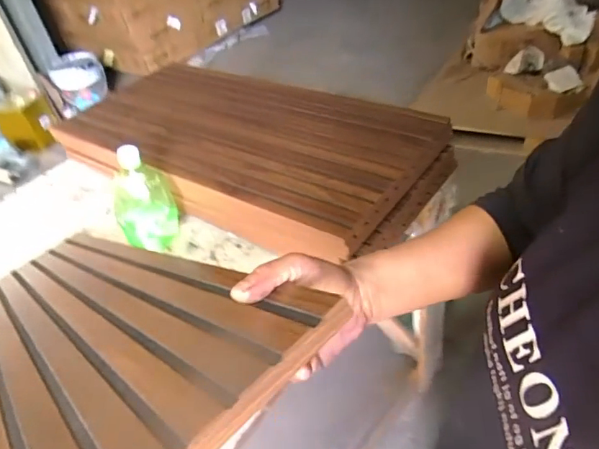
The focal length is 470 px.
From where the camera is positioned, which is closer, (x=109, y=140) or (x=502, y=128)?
(x=109, y=140)

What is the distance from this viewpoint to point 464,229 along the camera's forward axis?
40.5 centimetres

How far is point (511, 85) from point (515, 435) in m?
2.679

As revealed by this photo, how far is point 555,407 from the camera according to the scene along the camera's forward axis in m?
0.232

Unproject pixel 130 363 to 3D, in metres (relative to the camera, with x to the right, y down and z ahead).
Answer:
(-0.115, 0.095, 0.324)

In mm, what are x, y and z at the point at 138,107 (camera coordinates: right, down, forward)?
(-354, -258, 1049)

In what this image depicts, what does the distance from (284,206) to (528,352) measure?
1.665ft

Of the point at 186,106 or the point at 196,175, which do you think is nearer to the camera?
the point at 196,175

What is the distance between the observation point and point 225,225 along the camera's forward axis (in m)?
0.843

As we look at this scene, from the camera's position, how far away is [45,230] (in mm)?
955

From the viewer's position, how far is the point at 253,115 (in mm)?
978

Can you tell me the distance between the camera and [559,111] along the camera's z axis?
247.0cm

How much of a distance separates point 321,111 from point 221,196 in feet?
0.978

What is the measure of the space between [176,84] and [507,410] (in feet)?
3.386

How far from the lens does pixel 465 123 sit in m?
2.493

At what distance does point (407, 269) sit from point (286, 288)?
110 millimetres

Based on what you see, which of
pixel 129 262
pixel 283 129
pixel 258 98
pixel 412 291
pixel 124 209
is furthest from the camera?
pixel 258 98

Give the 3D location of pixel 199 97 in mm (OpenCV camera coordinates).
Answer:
(-220, -281, 1047)

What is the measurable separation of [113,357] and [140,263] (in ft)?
0.648

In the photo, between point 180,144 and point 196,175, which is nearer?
point 196,175

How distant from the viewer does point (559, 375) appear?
23.2 centimetres

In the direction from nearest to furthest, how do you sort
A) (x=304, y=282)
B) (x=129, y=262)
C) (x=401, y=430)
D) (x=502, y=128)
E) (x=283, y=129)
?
(x=304, y=282)
(x=129, y=262)
(x=283, y=129)
(x=401, y=430)
(x=502, y=128)

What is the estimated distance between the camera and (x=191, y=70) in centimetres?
119.6
